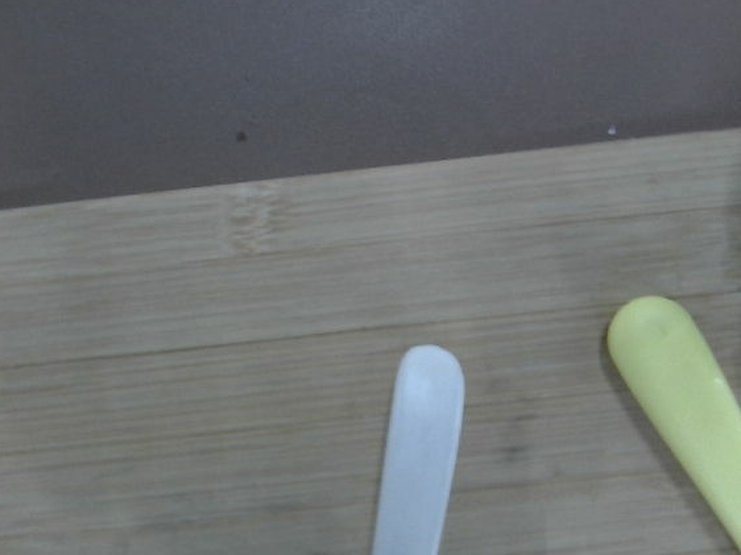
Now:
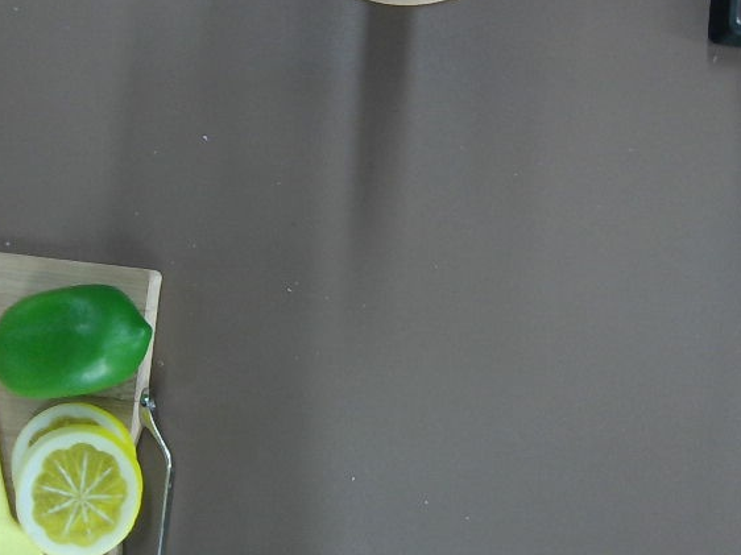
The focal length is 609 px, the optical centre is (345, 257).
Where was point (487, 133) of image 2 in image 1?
out of view
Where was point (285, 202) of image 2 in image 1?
out of view
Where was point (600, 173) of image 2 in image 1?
out of view
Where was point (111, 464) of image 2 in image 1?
out of view
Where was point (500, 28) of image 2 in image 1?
out of view
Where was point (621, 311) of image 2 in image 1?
out of view
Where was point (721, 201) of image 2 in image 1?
out of view
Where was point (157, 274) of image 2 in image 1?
out of view
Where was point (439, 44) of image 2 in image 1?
out of view
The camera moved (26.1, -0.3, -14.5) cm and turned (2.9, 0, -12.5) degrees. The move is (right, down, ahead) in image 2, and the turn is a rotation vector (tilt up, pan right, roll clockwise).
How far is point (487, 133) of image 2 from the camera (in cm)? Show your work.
Match in image 1: out of view, so can't triangulate
Depth ~ 32.5 cm
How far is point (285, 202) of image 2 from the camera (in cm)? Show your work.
Match in image 1: out of view, so can't triangulate
Depth ~ 32.3 cm
